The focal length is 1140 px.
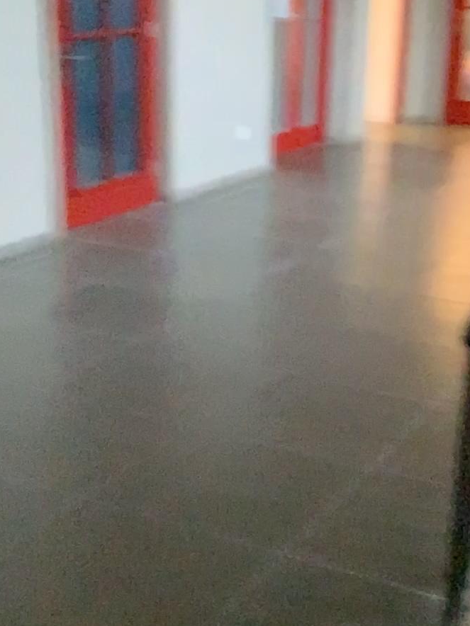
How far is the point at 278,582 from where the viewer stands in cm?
304

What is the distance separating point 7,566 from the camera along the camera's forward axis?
3089 mm

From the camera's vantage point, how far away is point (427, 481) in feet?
11.9

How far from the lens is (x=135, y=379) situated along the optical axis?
175 inches

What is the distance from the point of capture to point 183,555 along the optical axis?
3.18m

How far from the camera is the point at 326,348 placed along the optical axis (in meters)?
4.83

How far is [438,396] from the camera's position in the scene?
4.35m
